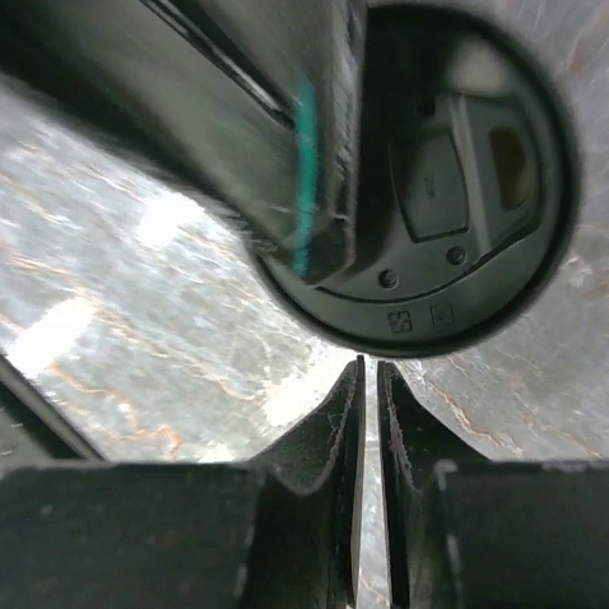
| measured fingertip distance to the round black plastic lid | 63mm. |
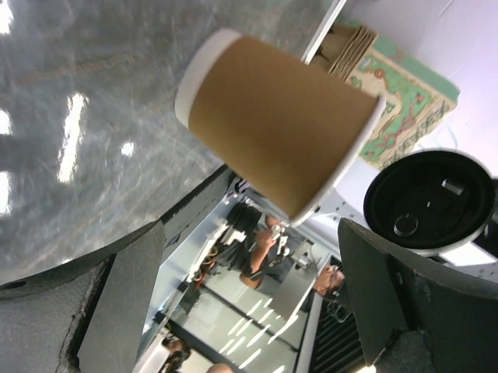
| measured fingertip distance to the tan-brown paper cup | 52mm. |
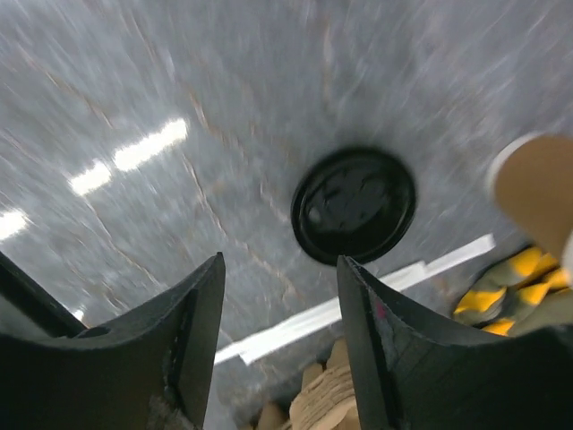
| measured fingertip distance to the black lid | 120mm. |
